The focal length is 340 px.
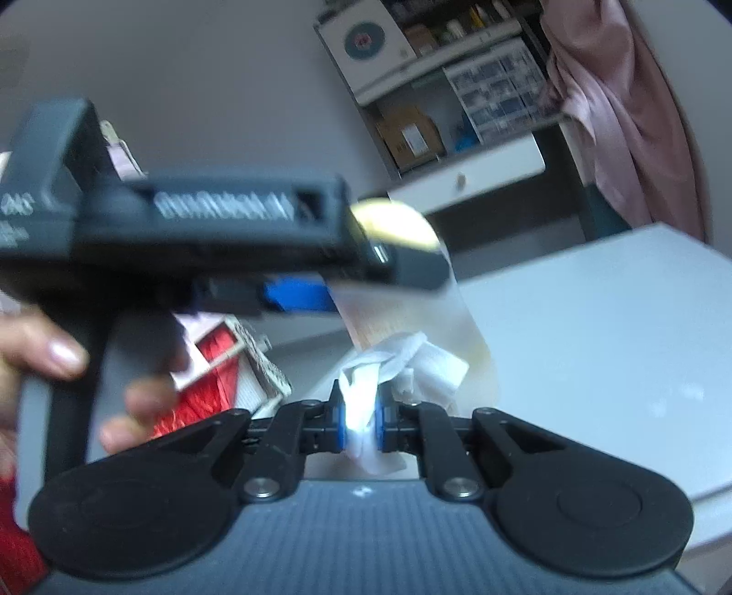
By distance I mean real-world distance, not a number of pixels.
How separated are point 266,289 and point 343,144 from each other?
242.3 centimetres

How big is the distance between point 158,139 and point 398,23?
277.5cm

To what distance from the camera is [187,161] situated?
9.357 ft

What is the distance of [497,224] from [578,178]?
0.914 meters

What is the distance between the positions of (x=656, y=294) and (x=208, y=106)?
3.470 meters

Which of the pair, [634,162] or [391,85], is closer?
[634,162]

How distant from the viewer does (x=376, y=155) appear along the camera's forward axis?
7.519 ft

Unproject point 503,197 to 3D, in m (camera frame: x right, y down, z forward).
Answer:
(0.852, -0.747, 1.978)

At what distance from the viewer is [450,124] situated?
194.6 centimetres

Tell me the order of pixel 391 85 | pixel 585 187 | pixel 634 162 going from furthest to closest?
pixel 391 85
pixel 585 187
pixel 634 162

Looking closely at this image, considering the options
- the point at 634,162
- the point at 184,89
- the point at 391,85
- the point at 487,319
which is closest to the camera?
the point at 487,319

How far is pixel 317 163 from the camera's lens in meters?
2.470

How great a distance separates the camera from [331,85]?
2.134 m

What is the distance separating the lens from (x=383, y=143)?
2.126 m

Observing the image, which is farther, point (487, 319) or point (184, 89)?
point (184, 89)

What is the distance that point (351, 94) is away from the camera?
80.57 inches

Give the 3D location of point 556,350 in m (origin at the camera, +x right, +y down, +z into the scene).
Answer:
(0.180, 0.037, 0.292)

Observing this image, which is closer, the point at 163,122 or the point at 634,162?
the point at 634,162

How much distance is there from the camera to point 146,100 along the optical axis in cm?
258.1

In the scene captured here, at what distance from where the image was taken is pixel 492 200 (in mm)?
2024

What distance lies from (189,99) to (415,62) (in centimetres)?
227.9

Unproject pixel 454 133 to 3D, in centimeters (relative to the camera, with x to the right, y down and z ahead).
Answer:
(55.2, -118.1, 196.5)

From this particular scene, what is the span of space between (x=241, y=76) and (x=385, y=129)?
1489mm
